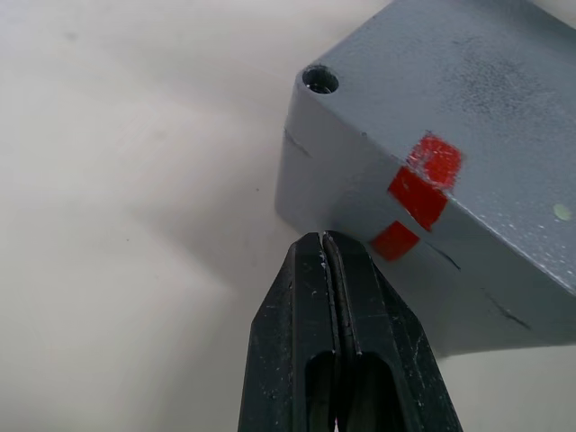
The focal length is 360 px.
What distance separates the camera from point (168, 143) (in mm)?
127

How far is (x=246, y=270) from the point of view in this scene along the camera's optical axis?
110 mm

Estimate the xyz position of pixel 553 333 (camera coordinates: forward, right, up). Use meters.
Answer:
(0.067, 0.050, -0.023)

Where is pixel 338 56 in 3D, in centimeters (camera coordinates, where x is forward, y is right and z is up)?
(7.5, 1.1, 3.4)

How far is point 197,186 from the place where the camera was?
121mm

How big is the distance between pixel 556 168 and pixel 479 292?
3.0 centimetres

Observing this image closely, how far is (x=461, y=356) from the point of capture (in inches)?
4.05

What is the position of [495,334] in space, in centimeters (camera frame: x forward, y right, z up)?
(7.8, 4.6, -2.7)

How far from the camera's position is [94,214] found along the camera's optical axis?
0.369 feet

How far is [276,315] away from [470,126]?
0.179ft

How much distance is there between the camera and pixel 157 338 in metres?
0.097

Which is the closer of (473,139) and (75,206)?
(473,139)

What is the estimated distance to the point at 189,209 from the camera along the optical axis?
0.382 ft

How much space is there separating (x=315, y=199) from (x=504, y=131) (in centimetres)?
4.5

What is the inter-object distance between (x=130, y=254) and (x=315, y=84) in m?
0.075

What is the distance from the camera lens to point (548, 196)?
0.220 feet

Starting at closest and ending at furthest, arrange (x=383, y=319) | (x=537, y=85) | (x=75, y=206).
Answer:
1. (x=383, y=319)
2. (x=537, y=85)
3. (x=75, y=206)

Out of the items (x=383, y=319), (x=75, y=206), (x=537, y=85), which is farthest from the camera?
(x=75, y=206)

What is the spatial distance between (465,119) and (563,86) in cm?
3.3

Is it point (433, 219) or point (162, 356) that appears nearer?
point (433, 219)

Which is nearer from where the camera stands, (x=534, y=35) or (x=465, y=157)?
(x=465, y=157)

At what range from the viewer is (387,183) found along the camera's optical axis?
0.231 feet

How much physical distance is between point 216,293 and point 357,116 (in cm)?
6.6
